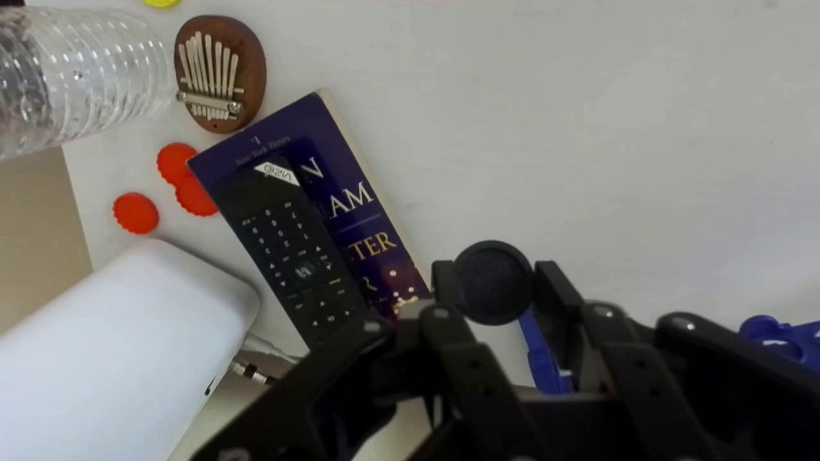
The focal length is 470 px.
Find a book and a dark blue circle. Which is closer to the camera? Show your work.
Book: pixel (359, 198), depth ~ 30.1 cm
Dark blue circle: pixel (493, 283), depth ~ 17.2 cm
Compare the depths: 17.2 < 30.1
Closer: dark blue circle
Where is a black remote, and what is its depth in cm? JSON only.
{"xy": [301, 256], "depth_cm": 29.3}
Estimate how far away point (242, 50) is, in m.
0.278
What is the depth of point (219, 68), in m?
0.279
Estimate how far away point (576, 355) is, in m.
0.131
